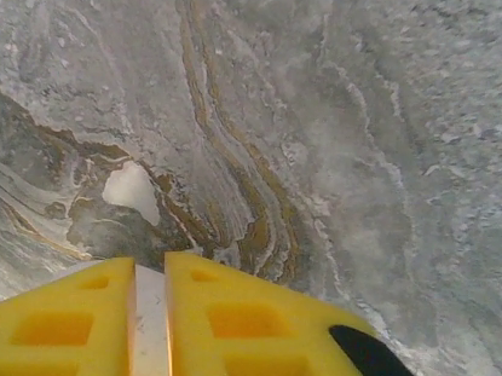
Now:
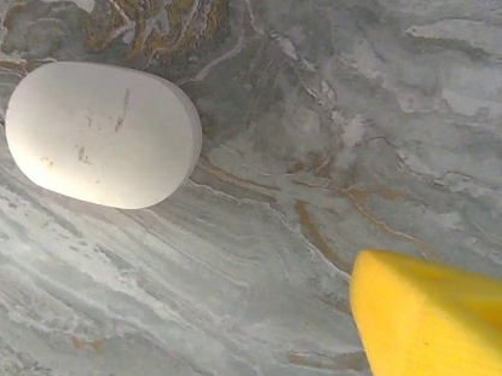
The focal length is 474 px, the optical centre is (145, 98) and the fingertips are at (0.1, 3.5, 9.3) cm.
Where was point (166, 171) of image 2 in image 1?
out of view
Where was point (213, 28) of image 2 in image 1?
[289, 278]
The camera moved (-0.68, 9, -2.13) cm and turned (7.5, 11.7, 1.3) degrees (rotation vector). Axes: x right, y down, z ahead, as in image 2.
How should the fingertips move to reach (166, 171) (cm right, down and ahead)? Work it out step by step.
In image 1: out of view, so can't triangulate
Estimated depth ≈ 13.9 cm
Right of the camera = (x − centre x) × depth / focal length = (166 − 145) × 13.9 / 474 = 0.6 cm
Down from the camera = (y − centre y) × depth / focal length = (171 − 98) × 13.9 / 474 = 2.1 cm
Offset = (right, down, depth) − fingertips = (0.6, 2.1, 13.9) − (0.1, 3.5, 9.3) = (0.5, -1.4, 4.6) cm
If I closed now, would that point be between the fingertips? no
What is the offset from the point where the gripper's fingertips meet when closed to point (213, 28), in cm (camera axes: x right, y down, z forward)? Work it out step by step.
In image 1: (289, 278)
Lens distortion: small
Corrected for the turn = (289, 278) rotated by (-7.5, -11.7, -1.3) degrees = (198, 341)
Parallax in y = 341 − 28 = 313 px
Pixels from centre = 341 − 98 = 243 px
Depth = (focal length × move down − pixels from centre × move ahead) / parallax = (474 × 9 − 243 × (-2.13)) / 313 = (4266 − (-517.59)) / 313 = 4783.59 / 313 = 15.3 cm
Right of the camera = (x − centre x) × depth / focal length = (213 − 145) × 15.3 / 474 = 2.2 cm
Down from the camera = (y − centre y) × depth / focal length = (28 − 98) × 15.3 / 474 = -2.3 cm
Offset = (right, down, depth) − fingertips = (2.2, -2.3, 15.3) − (0.1, 3.5, 9.3) = (2.1, -5.8, 6.0) cm
If I closed now, would that point be between the fingertips? no
